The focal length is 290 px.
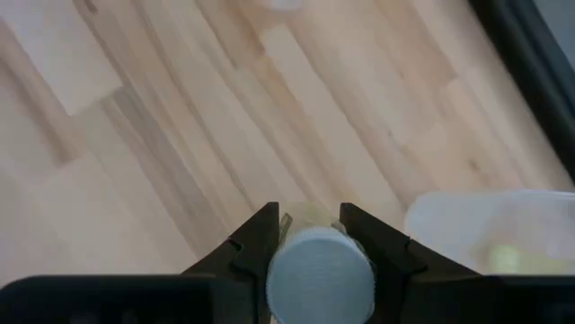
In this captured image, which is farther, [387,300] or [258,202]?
[258,202]

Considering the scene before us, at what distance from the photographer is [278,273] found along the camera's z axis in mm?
68

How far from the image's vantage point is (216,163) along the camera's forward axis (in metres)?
0.20

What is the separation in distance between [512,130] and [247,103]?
0.21 m

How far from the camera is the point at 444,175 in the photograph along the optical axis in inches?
8.99

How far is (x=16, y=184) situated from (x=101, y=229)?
0.06m

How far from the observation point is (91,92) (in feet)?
0.64

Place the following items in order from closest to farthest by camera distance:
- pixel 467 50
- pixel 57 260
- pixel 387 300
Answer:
pixel 387 300 → pixel 57 260 → pixel 467 50

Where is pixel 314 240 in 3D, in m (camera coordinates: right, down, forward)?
(0.007, 0.018, 0.069)

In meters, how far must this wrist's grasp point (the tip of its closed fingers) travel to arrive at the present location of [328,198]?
0.11

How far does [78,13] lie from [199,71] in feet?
0.29

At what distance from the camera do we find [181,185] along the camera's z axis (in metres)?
0.20

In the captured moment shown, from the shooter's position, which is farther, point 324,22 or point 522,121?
point 522,121

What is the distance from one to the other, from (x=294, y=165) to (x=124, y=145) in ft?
0.39

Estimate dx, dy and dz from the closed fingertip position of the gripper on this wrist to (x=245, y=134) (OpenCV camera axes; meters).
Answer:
(-0.039, -0.039, 0.098)

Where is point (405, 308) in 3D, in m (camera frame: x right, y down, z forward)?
(0.026, 0.031, 0.061)

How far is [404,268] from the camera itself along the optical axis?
0.06 m

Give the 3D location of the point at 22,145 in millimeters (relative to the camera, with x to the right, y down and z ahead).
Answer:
(-172, -12, 190)

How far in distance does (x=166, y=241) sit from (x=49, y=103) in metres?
0.12

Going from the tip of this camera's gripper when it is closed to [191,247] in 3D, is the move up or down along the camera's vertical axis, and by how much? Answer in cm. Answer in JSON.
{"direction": "down", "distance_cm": 3.9}

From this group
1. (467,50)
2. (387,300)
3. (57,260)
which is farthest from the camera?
(467,50)

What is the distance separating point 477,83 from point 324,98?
126 millimetres

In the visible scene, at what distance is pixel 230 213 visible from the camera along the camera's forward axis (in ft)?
0.68

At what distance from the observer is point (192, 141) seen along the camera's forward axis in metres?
0.20

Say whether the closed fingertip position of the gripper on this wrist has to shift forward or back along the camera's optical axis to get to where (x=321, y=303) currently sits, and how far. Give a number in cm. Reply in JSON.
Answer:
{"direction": "back", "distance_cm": 4.0}

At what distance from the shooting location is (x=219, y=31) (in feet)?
0.68

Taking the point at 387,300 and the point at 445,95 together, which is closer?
the point at 387,300
